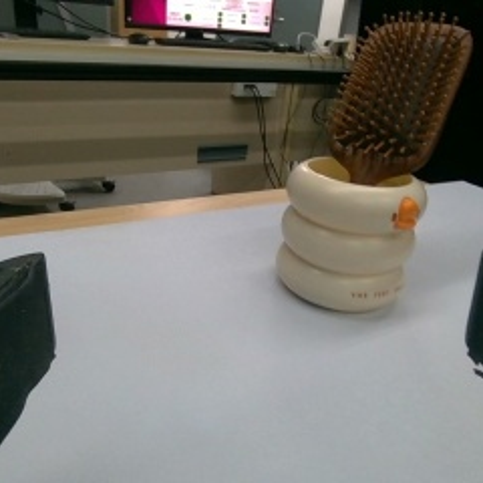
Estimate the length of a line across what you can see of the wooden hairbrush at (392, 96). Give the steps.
Real size ~ 7.9 cm
Endpoints: (345, 79), (445, 115)
Size in the image = sqrt((445 - 345)**2 + (115 - 79)**2) = 106 px
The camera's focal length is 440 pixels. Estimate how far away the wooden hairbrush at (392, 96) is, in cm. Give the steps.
Depth = focal length * real size / size in the image = 440 * 7.9 / 106 = 32.8 cm
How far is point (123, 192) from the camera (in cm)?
223.1
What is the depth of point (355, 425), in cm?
23.5
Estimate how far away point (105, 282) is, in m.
0.349
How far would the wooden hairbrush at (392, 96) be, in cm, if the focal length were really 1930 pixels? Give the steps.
Depth = focal length * real size / size in the image = 1930 * 7.9 / 106 = 143.8 cm
